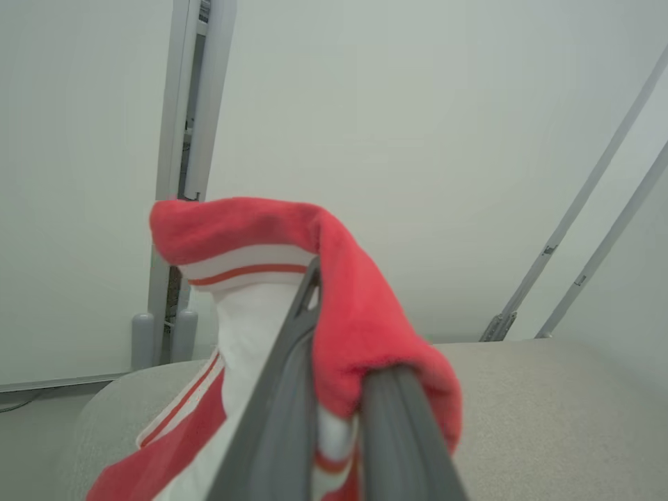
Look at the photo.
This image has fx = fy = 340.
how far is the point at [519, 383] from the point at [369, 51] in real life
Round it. A straight line from the point at [369, 51] to the point at [519, 383] would be 63 cm long.
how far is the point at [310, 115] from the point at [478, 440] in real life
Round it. A straight line from the point at [478, 440] to the point at [310, 115] would be 56 cm long.
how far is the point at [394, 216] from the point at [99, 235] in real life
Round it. A straight line from the point at [99, 235] to the point at [394, 216] would be 56 cm long.
